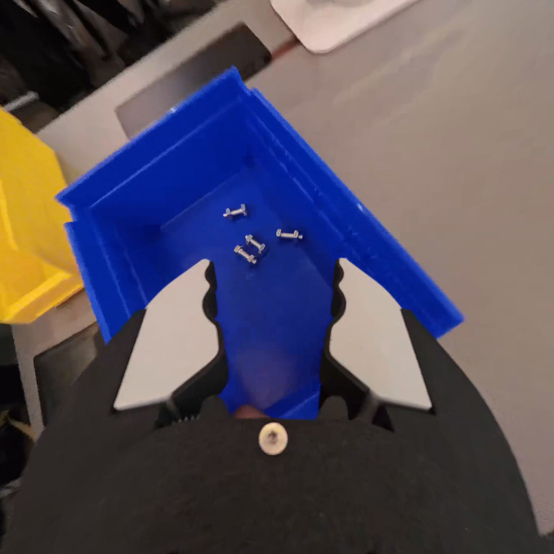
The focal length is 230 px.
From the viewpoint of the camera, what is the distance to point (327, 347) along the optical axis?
74 millimetres

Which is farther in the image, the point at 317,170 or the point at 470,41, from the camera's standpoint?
the point at 470,41

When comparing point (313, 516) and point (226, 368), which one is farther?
point (226, 368)

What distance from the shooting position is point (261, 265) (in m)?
0.271

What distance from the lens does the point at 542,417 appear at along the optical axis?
0.640 feet

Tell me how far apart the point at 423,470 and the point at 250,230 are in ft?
0.869

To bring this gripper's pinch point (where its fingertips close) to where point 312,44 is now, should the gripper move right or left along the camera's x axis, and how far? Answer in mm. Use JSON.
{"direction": "right", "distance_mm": 52}

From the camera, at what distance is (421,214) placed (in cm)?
25.2

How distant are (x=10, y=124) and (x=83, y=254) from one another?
29.4 cm

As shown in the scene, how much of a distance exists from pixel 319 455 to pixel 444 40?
0.464 meters

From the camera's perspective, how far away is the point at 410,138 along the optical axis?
0.899 ft

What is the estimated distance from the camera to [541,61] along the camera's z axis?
0.864 ft

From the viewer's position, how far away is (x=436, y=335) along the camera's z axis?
0.155 m

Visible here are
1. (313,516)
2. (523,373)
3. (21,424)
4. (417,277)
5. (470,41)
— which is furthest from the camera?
(21,424)

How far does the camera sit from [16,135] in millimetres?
317

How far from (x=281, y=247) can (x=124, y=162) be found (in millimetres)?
180

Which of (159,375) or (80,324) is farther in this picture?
(80,324)

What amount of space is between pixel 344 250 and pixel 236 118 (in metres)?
0.183

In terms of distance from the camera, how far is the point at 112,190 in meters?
0.243

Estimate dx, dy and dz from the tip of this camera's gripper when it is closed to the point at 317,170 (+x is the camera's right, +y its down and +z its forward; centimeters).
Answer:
(3.3, -7.4, 4.0)

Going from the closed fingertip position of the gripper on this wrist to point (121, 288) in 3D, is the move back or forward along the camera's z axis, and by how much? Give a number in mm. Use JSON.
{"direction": "forward", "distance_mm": 70}

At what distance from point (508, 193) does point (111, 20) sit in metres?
2.230

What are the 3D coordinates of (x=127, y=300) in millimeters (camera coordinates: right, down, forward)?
(-136, 22, 212)

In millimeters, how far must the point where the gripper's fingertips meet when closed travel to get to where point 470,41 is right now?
398

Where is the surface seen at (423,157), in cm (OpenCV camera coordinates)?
(16.7, -13.6, 26.6)

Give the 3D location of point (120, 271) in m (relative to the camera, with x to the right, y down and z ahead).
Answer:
(-0.152, -0.005, 0.227)

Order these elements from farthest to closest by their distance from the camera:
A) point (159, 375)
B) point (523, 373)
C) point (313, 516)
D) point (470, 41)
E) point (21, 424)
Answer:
point (21, 424)
point (470, 41)
point (523, 373)
point (159, 375)
point (313, 516)
